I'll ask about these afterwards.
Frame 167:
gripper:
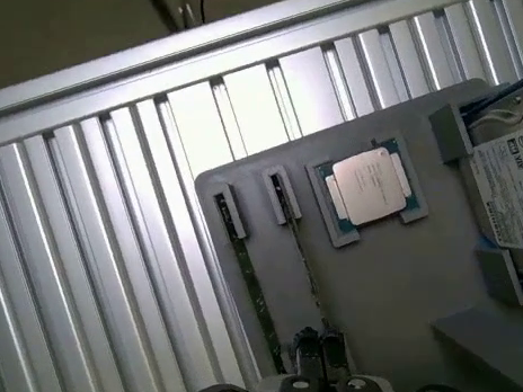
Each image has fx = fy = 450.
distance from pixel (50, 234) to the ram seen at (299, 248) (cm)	17
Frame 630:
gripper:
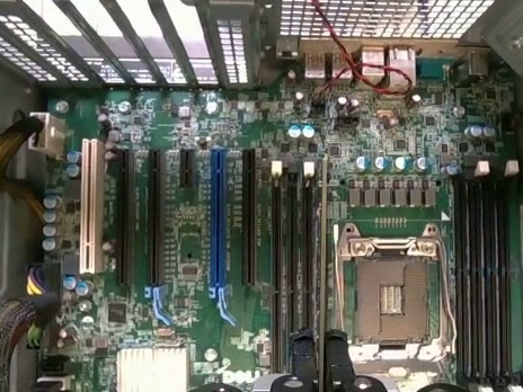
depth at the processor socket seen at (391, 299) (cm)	29
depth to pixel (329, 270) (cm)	29
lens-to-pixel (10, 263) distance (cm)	27
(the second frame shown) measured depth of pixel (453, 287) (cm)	29
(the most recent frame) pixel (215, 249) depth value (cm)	28
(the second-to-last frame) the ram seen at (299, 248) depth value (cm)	29
